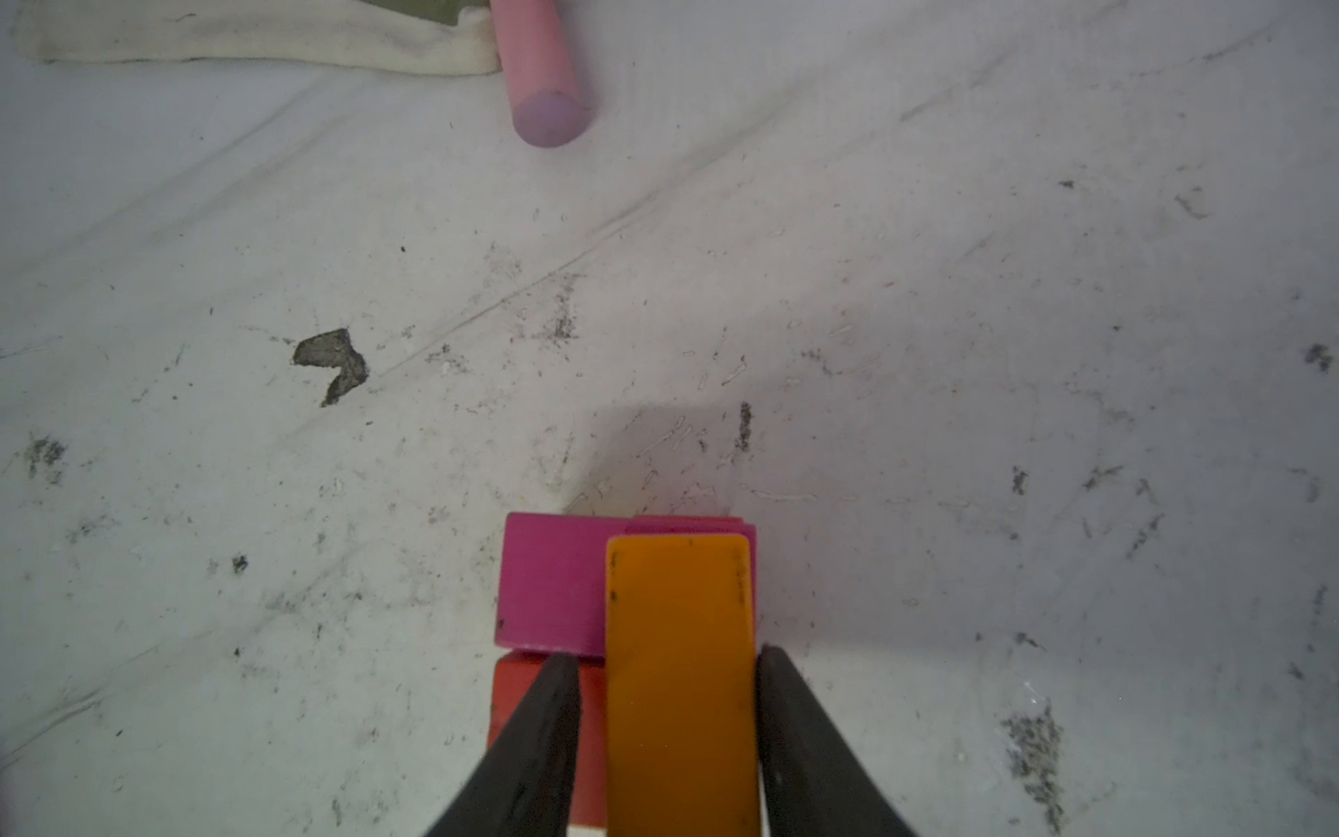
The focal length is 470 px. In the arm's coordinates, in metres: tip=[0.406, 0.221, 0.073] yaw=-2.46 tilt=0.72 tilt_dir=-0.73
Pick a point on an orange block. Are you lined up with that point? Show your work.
Orange block: at (677, 674)
Where the gripper would land if lowered vertically: (656, 672)
Offset right in the image ≈ 0.005 m
Offset up in the image ≈ 0.001 m
Image right, in the arm's axes = (cos(yaw), sin(yaw)) = (cos(-2.46), sin(-2.46)) = (-0.777, -0.630)
Image up, in the arm's axes = (-sin(yaw), cos(yaw)) = (0.630, -0.777)
Move = offset right × image right + offset up × image up = 0.005 × (-0.777, -0.630) + 0.001 × (0.630, -0.777) = (-0.003, -0.004) m
New position = tip + move = (0.406, 0.221) + (-0.003, -0.004) = (0.403, 0.217) m
Distance to move = √((-0.003)² + (-0.004)²) = 0.005 m
Lined up (within 0.02 m)? 0.005 < 0.02, so yes
